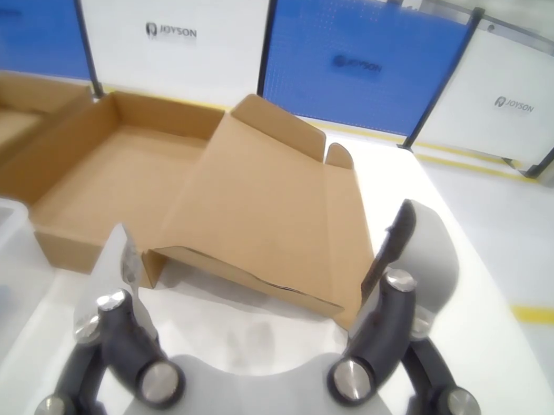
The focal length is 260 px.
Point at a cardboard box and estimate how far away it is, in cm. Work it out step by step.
Position in the image: (239, 194)
Endpoints: (19, 152), (366, 225)
Size in the image = √((366 − 19)² + (225 − 152)²) = 355 px
True size ≈ 48.9 cm
Depth = focal length × true size ÷ size in the image = 260 × 48.9 ÷ 355 = 35.8 cm
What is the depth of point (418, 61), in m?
2.05
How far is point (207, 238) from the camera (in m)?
0.27
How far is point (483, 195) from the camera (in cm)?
221.7
